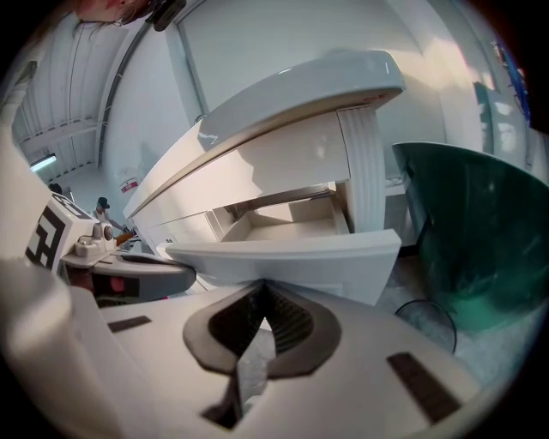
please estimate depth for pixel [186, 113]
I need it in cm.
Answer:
61.1
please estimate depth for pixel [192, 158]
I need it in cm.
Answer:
17.3
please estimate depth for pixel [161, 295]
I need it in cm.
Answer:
9.8
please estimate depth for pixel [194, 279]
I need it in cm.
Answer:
13.0
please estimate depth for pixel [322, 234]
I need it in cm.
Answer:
27.7
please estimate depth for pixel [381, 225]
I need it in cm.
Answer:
16.7
